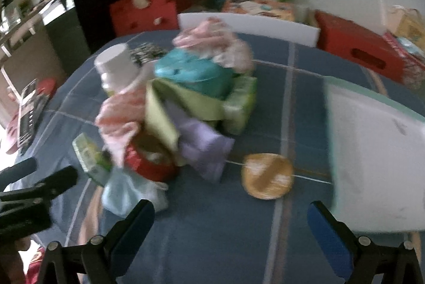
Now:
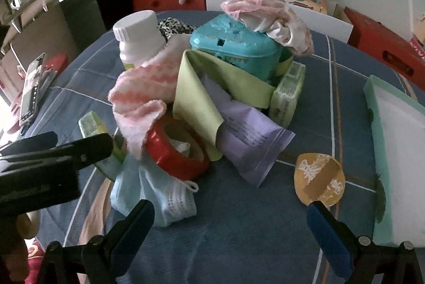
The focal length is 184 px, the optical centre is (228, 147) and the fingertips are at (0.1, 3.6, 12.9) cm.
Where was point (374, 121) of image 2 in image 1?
[329, 117]
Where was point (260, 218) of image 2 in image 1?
[218, 209]
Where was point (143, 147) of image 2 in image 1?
[124, 158]
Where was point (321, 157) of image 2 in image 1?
[268, 156]
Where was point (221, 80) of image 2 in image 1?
[179, 102]
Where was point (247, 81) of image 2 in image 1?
[199, 101]
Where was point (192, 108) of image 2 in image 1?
[157, 126]
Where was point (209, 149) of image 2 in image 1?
[176, 156]
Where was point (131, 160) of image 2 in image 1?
[115, 169]
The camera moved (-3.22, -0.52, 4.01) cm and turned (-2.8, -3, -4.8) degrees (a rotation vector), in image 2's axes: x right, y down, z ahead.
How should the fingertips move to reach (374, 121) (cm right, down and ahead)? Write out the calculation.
Same point in image 1: (329, 117)
Lens distortion: too large to triangulate
Estimated depth ≈ 17.8 cm
Right of the camera ≈ 18.6 cm
Down from the camera ≈ -3.4 cm
Offset = (right, down, depth) - fingertips = (18.6, -3.4, 17.8) - (0.1, 3.6, 12.9) = (18.5, -7.0, 4.9) cm
Would closing now pinch that exact spot? no
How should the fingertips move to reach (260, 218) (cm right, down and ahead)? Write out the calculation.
Same point in image 1: (218, 209)
Lens distortion: too large to triangulate
Estimated depth ≈ 14.3 cm
Right of the camera ≈ 2.6 cm
Down from the camera ≈ 5.9 cm
Offset = (right, down, depth) - fingertips = (2.6, 5.9, 14.3) - (0.1, 3.6, 12.9) = (2.5, 2.3, 1.4) cm
Would closing now pinch that exact spot? no
